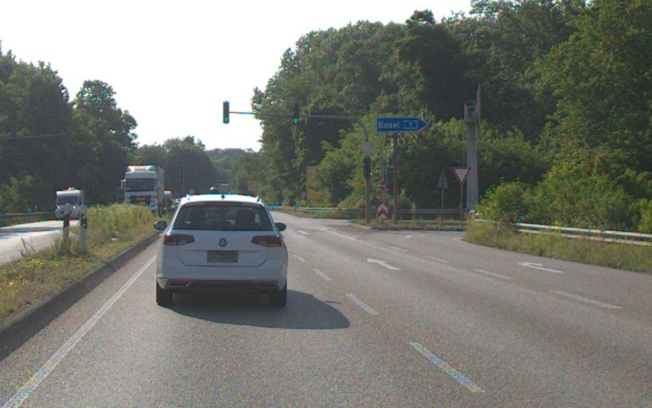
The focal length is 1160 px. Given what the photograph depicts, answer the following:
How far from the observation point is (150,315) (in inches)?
573

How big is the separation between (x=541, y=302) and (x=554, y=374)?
24.4 ft

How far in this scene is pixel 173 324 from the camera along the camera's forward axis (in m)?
13.6

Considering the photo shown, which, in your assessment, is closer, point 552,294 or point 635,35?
point 552,294

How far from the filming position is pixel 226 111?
63843 millimetres

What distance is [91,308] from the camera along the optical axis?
1526cm

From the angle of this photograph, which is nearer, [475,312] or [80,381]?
[80,381]

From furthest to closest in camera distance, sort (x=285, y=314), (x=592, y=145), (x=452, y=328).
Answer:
1. (x=592, y=145)
2. (x=285, y=314)
3. (x=452, y=328)

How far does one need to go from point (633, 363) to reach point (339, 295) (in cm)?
729

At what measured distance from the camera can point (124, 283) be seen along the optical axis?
1955cm

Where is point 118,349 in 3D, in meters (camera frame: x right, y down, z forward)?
(-2.01, 1.34, 11.15)

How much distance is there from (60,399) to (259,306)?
7464mm

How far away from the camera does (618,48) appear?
4589 cm

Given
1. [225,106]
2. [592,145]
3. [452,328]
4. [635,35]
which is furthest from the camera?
[225,106]

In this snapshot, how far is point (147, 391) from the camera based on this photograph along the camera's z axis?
29.2 feet

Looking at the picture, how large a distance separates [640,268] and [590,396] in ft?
57.4

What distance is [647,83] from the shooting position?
145 feet

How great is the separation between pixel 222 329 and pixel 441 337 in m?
2.46

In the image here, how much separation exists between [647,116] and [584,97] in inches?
190

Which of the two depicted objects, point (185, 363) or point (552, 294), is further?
point (552, 294)

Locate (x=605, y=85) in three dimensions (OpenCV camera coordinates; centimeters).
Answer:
(1084, -441, 4622)

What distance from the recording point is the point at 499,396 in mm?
9150

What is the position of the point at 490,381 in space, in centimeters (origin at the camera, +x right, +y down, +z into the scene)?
(137, 141, 986)
